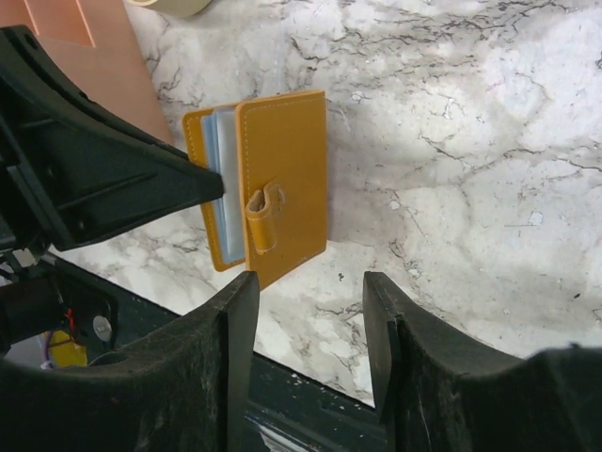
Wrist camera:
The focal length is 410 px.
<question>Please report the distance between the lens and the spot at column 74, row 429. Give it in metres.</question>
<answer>0.047 m</answer>
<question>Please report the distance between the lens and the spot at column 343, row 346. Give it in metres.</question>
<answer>0.299 m</answer>
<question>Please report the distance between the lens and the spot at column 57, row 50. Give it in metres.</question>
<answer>0.291 m</answer>
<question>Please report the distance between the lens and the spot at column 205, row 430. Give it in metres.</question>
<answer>0.082 m</answer>
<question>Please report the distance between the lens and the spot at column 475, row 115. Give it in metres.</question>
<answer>0.225 m</answer>
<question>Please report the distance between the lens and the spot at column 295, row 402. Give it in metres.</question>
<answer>0.334 m</answer>
